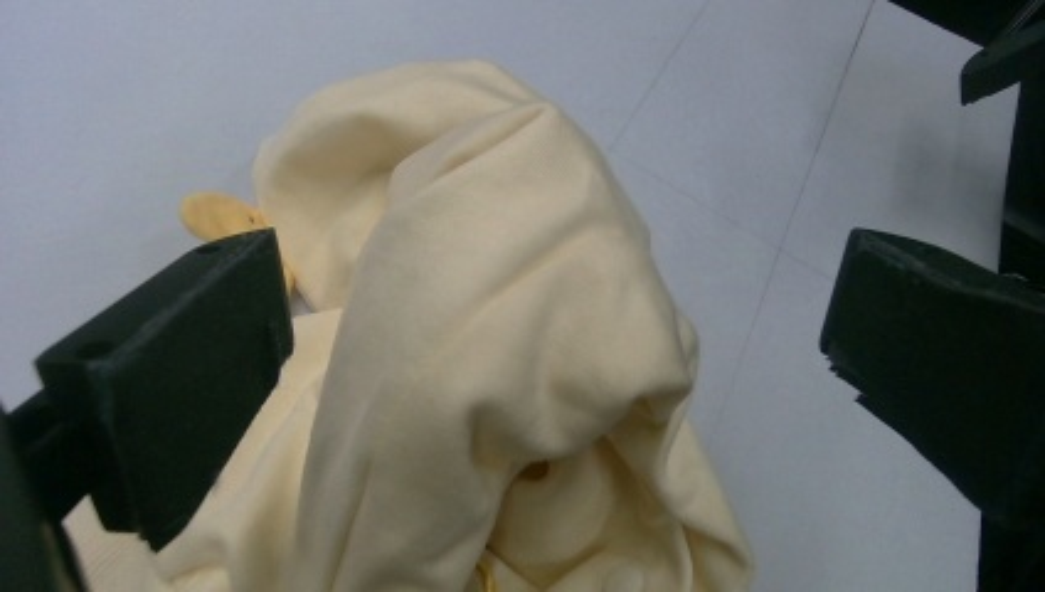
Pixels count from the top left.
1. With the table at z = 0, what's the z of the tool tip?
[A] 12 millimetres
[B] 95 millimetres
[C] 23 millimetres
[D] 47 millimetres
[B]
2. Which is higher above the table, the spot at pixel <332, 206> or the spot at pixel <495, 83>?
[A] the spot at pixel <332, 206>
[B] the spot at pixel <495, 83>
[B]
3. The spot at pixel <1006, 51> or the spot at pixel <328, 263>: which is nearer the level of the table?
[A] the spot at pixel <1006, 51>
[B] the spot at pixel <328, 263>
[B]
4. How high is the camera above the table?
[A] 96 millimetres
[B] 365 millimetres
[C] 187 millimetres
[C]
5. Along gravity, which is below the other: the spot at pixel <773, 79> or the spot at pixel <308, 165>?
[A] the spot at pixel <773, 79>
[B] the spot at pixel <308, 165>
[A]
